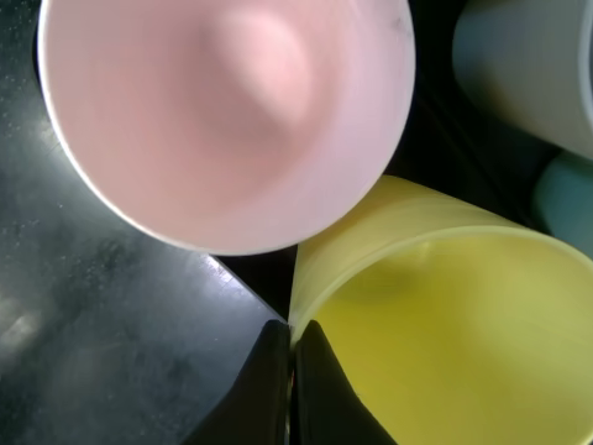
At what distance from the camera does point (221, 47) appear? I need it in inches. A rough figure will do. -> 5 inches
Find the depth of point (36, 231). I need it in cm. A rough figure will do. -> 17 centimeters
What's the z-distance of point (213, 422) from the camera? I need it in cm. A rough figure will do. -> 6 centimeters
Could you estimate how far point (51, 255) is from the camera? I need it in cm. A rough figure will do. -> 17 centimeters
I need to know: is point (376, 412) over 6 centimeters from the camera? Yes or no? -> yes
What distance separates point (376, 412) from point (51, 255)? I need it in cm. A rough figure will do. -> 15 centimeters
